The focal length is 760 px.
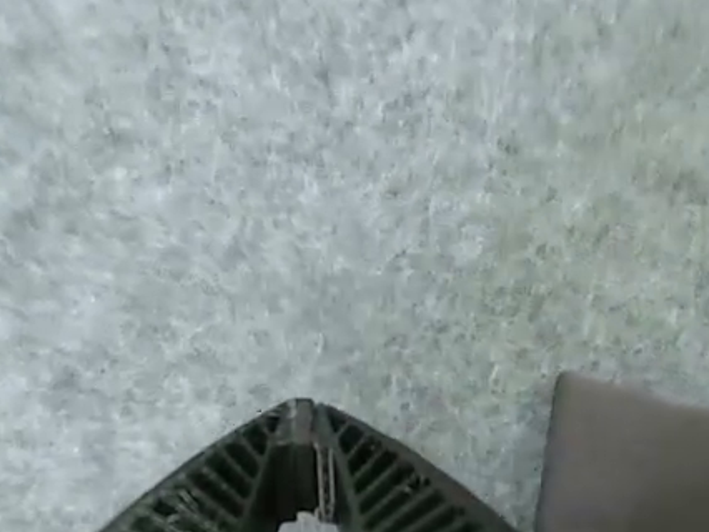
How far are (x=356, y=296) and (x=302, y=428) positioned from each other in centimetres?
3.1

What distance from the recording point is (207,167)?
0.137m

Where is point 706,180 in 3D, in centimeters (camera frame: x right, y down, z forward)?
(6.7, -1.6, 14.6)

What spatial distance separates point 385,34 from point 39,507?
0.105 meters

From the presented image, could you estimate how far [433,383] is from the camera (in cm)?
14.0

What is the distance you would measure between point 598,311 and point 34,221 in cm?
10.4

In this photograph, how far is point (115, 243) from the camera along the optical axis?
0.441ft

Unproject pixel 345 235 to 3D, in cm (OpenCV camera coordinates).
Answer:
(-0.2, -0.6, 13.9)

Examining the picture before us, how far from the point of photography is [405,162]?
0.140 m

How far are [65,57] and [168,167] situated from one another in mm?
26

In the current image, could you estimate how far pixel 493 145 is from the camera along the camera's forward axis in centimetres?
14.2

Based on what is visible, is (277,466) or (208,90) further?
(208,90)

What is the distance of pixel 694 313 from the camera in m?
0.145

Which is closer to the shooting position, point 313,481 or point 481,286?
point 313,481

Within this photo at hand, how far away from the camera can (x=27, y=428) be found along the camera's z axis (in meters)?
0.132

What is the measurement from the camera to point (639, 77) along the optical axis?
0.145m

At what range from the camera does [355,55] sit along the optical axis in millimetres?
140

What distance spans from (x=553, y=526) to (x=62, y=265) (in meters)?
0.100

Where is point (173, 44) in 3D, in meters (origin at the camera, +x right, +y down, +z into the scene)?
(-0.032, -0.039, 0.137)

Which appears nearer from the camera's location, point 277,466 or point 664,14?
point 277,466

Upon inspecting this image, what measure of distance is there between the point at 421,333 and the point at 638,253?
0.044 m
